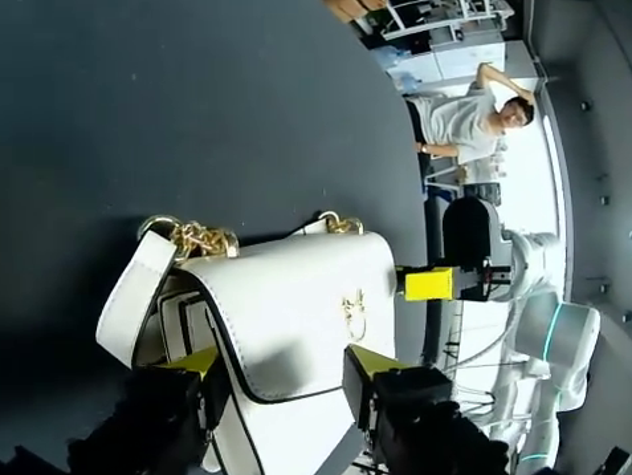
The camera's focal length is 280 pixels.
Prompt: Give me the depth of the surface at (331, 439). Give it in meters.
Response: 0.137 m

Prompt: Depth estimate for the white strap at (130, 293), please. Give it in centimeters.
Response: 8.6 cm

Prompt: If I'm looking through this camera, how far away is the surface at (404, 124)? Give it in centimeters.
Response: 61.8 cm

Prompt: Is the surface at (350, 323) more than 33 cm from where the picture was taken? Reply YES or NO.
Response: NO

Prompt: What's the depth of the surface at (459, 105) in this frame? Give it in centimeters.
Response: 137.3 cm

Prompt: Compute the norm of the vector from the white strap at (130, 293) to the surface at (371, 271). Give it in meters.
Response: 0.162 m

